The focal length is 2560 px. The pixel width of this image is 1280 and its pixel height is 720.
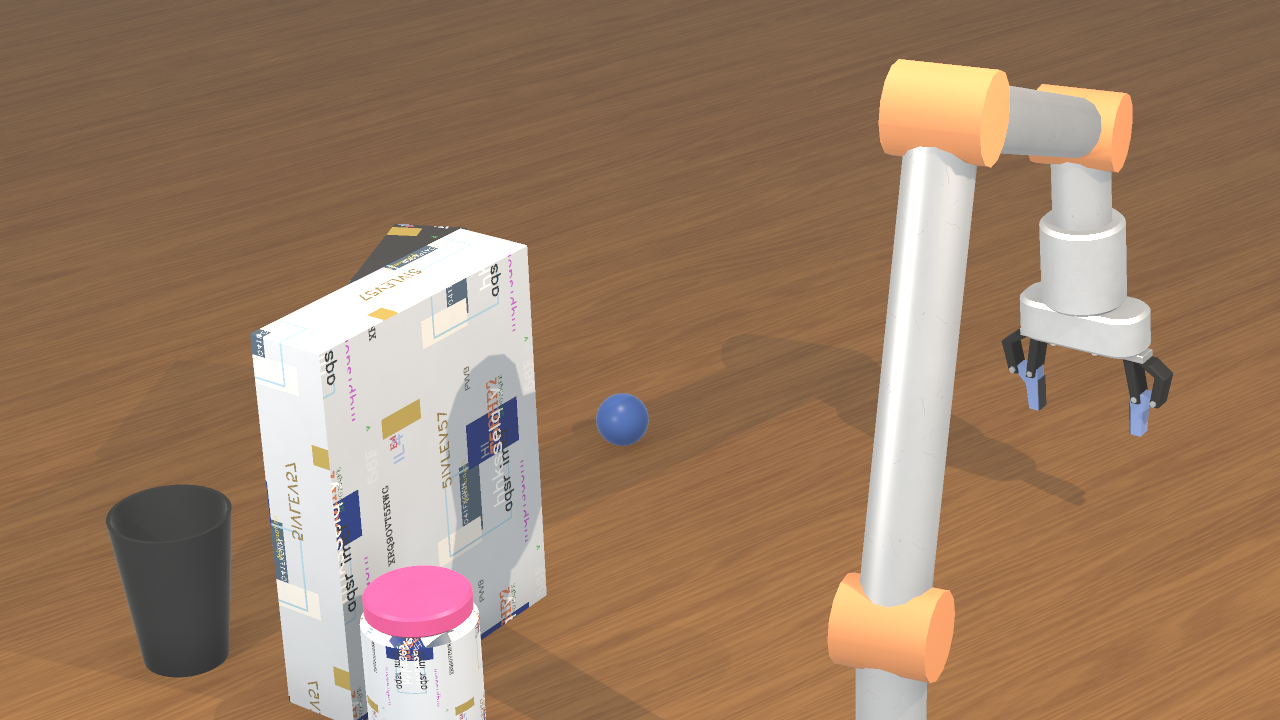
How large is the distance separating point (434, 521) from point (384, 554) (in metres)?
0.051

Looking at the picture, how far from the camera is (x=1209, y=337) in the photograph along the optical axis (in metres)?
2.235

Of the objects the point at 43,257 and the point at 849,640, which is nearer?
the point at 849,640

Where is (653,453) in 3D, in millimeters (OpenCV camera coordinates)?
(11, 76, 2067)

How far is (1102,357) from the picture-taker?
2205mm

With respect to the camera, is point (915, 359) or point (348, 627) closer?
point (915, 359)

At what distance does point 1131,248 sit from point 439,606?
1030 mm

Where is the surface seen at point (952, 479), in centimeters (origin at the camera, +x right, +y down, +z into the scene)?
(24.5, 9.4, 200.9)

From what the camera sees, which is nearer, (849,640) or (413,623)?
(849,640)

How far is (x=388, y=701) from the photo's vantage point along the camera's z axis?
1637mm

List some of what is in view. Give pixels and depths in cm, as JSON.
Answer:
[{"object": "jar", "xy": [422, 646], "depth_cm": 161.5}, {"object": "cup", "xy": [176, 575], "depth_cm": 173.5}]

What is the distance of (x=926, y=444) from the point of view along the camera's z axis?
148.3cm

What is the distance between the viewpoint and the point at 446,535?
1.748 metres

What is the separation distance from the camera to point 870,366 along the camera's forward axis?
7.230 ft

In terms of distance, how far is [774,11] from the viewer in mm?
3146

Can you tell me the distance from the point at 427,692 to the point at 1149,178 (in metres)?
1.225

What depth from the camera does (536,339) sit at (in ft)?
7.475

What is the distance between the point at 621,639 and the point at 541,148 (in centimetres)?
101.9
